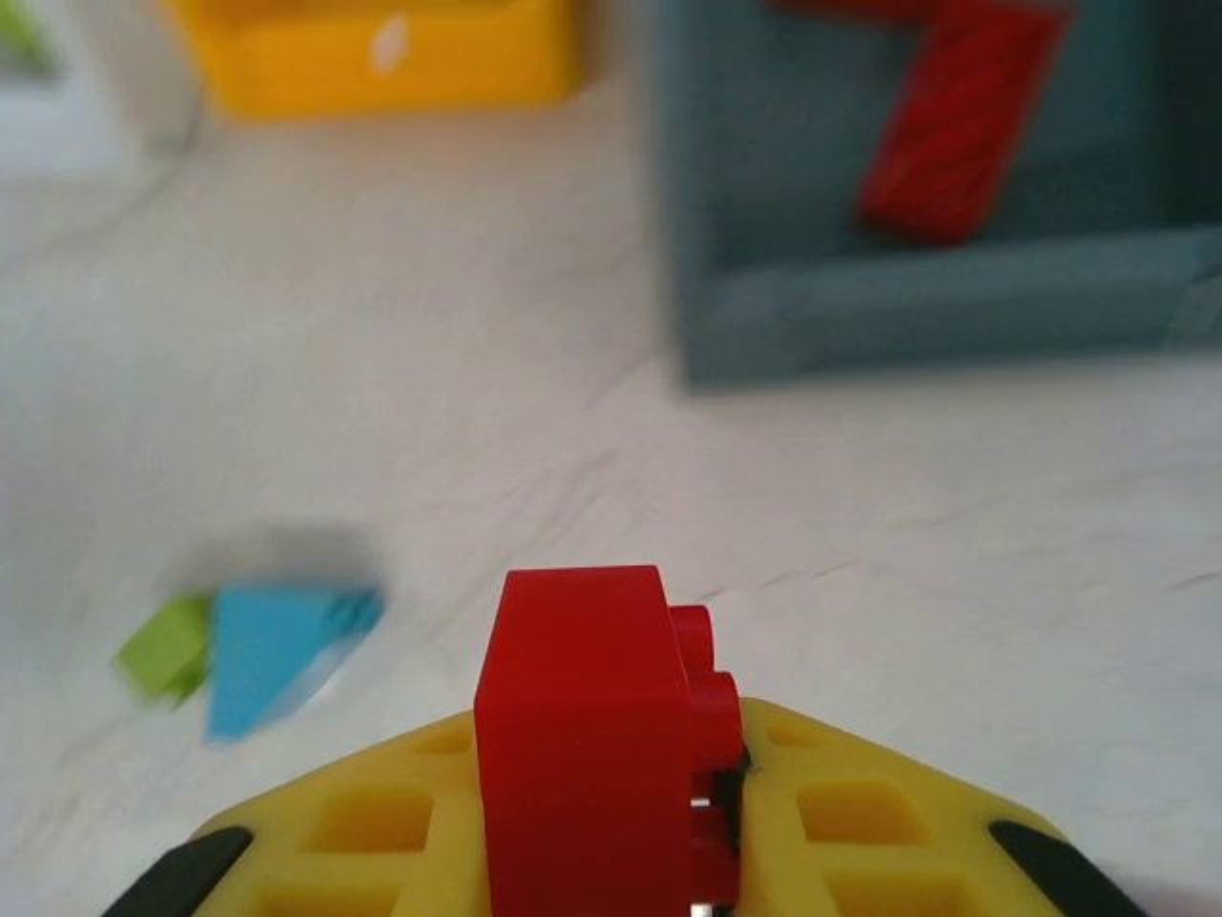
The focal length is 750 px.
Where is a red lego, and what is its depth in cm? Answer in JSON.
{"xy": [583, 734], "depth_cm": 6.5}
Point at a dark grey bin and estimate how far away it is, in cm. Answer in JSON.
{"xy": [917, 308], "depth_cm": 17.5}
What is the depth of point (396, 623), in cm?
25.3
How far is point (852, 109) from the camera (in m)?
0.236
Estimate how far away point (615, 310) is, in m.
0.247
